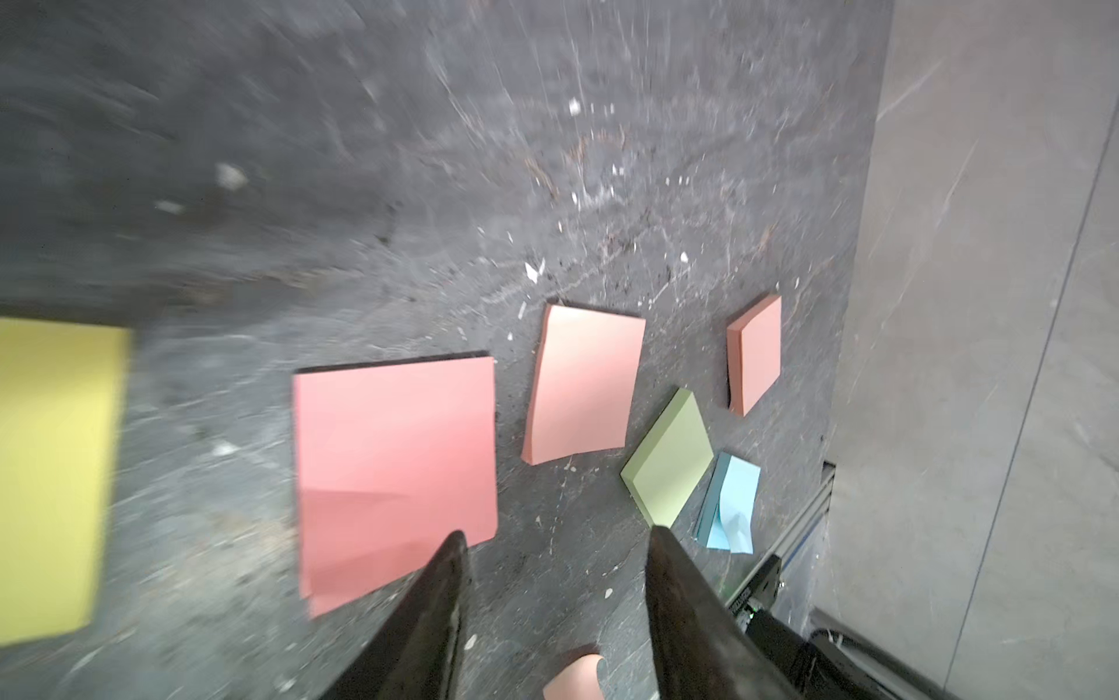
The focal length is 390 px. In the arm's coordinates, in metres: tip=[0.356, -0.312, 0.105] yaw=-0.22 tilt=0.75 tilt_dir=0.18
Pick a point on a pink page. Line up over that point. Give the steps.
Pink page: at (394, 461)
Going straight down, the gripper lands at: (422, 435)
Error right in the picture: about -0.012 m
Error up in the picture: about -0.007 m
Picture right, in the arm's axes = (cos(yaw), sin(yaw)) = (cos(-0.22), sin(-0.22)) = (0.976, -0.218)
Picture up, in the arm's axes = (-sin(yaw), cos(yaw)) = (0.218, 0.976)
Move = error right * picture right + error up * picture up = -0.012 * (0.976, -0.218) + (-0.007) * (0.218, 0.976) = (-0.013, -0.004) m
Target = tip + move = (0.356, -0.312) + (-0.013, -0.004) = (0.343, -0.316) m
Distance to move = sqrt((-0.013)^2 + (-0.004)^2) = 0.014 m
Lined up to begin with (within 0.02 m)? 0.014 < 0.02, so yes
